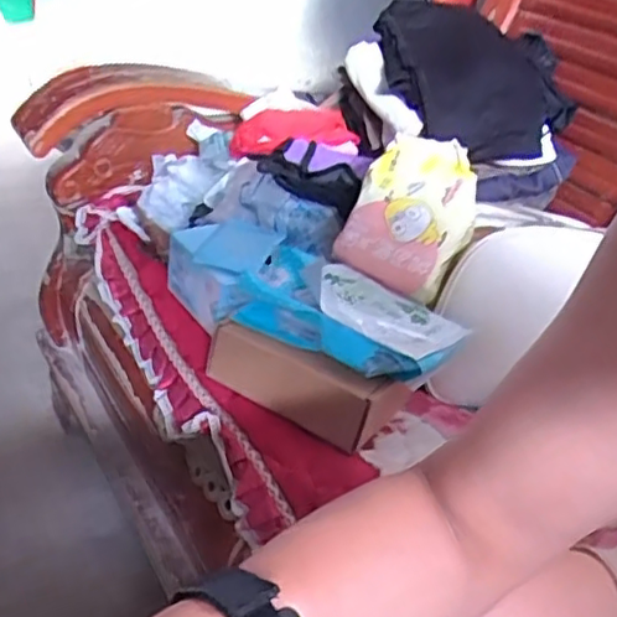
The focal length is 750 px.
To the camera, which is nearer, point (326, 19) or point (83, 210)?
point (83, 210)

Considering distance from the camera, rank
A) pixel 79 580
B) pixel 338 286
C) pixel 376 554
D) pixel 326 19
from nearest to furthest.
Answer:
1. pixel 376 554
2. pixel 338 286
3. pixel 79 580
4. pixel 326 19

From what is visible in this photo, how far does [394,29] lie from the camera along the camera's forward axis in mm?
1071

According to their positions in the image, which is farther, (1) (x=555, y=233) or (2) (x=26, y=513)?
(2) (x=26, y=513)

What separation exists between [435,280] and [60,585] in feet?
2.125

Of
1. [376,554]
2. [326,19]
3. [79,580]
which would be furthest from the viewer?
[326,19]

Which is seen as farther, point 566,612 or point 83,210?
point 83,210

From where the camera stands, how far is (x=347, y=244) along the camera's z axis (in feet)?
2.729

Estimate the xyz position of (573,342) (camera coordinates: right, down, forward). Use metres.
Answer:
(0.111, 0.015, 0.324)

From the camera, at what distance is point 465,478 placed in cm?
35.9

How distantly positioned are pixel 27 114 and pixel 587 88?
73.7 cm

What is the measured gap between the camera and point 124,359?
0.932 metres

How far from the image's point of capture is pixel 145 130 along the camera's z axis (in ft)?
3.650

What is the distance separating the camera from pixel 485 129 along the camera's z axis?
37.00 inches

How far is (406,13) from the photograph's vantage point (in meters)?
1.107

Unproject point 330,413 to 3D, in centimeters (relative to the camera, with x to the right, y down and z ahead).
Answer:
(2.0, 9.9, 71.0)

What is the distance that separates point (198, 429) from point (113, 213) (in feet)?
1.534

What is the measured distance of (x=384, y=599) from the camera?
12.89 inches

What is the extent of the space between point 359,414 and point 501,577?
12.67 inches

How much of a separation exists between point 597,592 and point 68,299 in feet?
3.037

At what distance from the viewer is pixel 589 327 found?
320mm

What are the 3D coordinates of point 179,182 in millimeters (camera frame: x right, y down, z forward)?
(-182, -176, 1062)

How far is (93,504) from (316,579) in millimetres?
857
